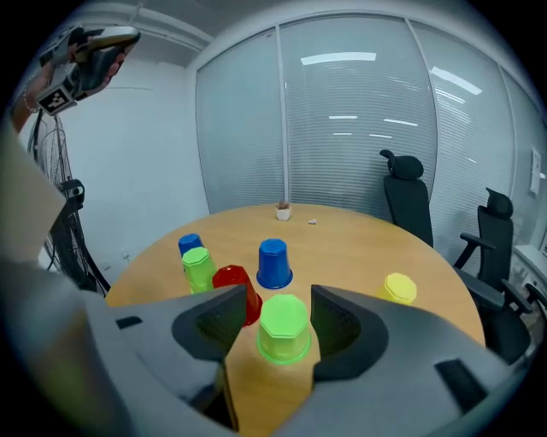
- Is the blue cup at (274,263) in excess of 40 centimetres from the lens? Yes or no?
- No.
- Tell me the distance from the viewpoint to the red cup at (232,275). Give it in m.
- 0.156 metres from the camera.
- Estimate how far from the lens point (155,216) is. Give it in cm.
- It's about 116.5 centimetres away.
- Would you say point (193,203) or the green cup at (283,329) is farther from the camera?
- The farther one is point (193,203).
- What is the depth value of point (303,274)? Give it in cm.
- Around 25.2 centimetres.
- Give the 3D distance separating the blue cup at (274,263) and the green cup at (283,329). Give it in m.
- It's about 0.120 metres.
